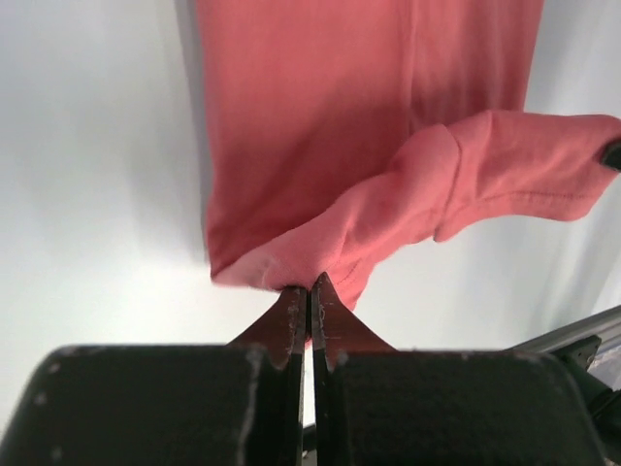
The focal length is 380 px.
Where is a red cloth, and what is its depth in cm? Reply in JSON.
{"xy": [372, 133], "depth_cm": 23.0}
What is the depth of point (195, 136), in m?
0.196
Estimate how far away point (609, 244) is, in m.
0.457
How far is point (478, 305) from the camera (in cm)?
38.0
